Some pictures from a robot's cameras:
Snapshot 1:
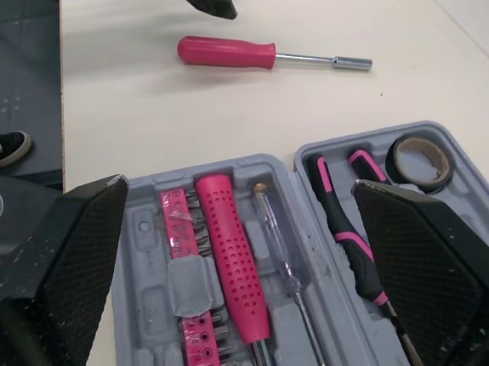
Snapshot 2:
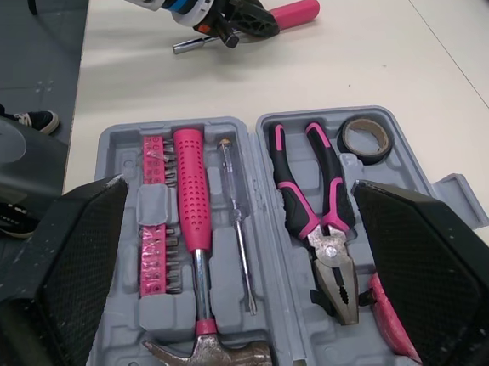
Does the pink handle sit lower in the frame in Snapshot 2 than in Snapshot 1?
Yes.

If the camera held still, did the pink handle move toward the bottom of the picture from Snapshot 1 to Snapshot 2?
Yes.

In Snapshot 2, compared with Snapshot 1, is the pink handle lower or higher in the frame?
Lower.

